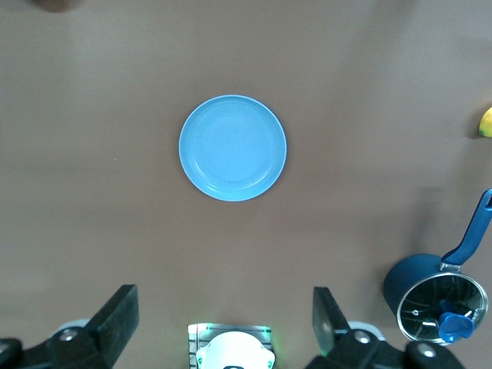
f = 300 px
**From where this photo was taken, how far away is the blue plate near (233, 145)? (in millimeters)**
566 millimeters.

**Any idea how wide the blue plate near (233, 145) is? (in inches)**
7.9 inches.

